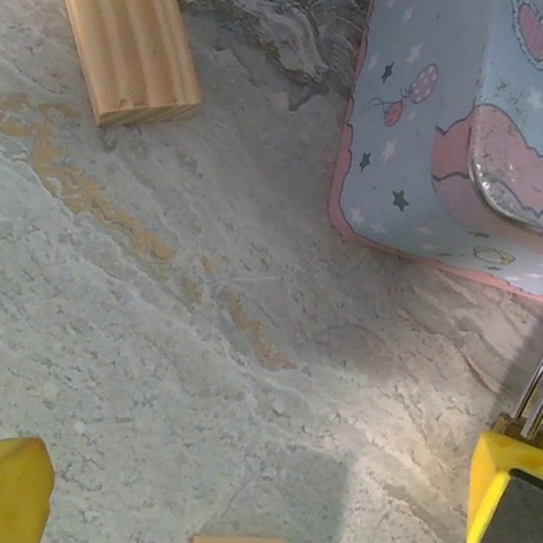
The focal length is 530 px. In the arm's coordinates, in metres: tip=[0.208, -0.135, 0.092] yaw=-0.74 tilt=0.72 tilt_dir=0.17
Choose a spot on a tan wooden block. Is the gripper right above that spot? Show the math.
Tan wooden block: at (124, 28)
Where the gripper would land: (192, 402)
Gap right in the picture ≈ -0.026 m
Gap up in the picture ≈ 0.106 m
Picture right, in the arm's axes = (cos(yaw), sin(yaw)) = (cos(-0.74), sin(-0.74)) = (0.738, -0.674)
Picture up, in the arm's axes = (-sin(yaw), cos(yaw)) = (0.674, 0.738)
Move = gap right × picture right + gap up × picture up = -0.026 × (0.738, -0.674) + 0.106 × (0.674, 0.738) = (0.052, 0.096) m
Goal = tip + move = (0.208, -0.135) + (0.052, 0.096) = (0.260, -0.039) m
Distance to move = √(0.052² + 0.096²) = 0.109 m
Lined up (within 0.02 m)? 0.109 ≥ 0.02, so no
